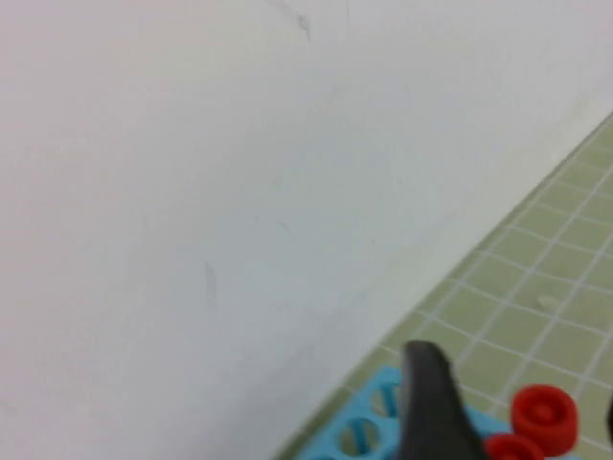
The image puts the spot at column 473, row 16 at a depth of 439 millimetres.
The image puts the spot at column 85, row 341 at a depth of 291 millimetres.
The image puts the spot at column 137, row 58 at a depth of 271 millimetres.
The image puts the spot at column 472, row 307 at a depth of 470 millimetres.
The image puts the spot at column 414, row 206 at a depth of 447 millimetres.
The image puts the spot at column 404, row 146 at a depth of 419 millimetres.
